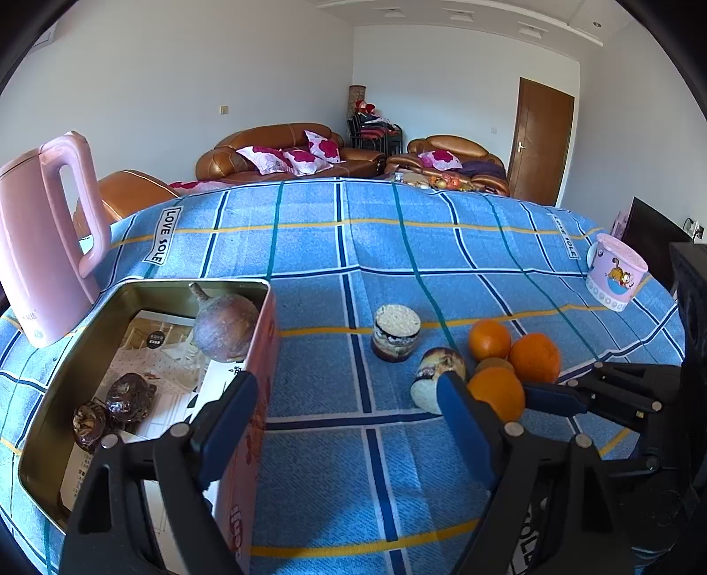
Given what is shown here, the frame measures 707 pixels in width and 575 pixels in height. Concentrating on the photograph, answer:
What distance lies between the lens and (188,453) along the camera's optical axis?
0.201 ft

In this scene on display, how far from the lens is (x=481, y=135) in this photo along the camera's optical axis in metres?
3.012

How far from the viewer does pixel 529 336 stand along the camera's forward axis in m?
0.170

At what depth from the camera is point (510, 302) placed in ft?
0.810

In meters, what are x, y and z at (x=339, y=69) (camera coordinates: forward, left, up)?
(2.937, 0.092, 3.496)

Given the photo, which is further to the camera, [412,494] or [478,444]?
[412,494]

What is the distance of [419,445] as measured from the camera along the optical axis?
139mm

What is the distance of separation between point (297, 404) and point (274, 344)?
4.5 centimetres

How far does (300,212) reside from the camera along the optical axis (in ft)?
1.055

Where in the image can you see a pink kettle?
(40, 248)

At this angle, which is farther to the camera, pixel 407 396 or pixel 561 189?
pixel 561 189

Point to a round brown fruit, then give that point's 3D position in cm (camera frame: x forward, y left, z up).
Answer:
(226, 327), at (15.7, 7.5, -1.6)

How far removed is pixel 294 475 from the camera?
4.91 inches

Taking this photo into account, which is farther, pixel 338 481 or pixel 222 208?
pixel 222 208

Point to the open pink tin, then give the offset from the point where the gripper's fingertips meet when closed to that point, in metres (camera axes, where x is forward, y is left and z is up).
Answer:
(261, 354), offset (0.019, 0.049, 0.005)

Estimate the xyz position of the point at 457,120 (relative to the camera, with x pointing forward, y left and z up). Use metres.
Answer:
(3.042, -1.632, 2.648)

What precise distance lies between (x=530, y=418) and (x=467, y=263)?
0.201 m

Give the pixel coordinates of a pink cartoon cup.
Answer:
(617, 272)

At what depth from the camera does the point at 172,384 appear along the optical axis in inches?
6.32

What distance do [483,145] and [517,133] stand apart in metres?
0.608

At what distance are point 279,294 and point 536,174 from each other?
440.6 centimetres
